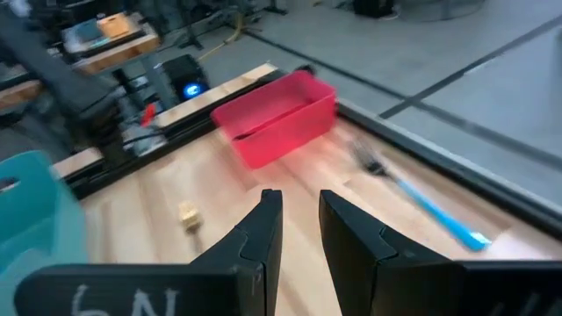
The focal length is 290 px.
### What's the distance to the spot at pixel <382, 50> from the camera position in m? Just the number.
2.55

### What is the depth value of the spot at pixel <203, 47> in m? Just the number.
3.85

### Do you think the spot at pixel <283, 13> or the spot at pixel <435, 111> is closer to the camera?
spot at pixel <435, 111>

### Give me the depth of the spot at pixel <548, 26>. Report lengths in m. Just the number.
2.13

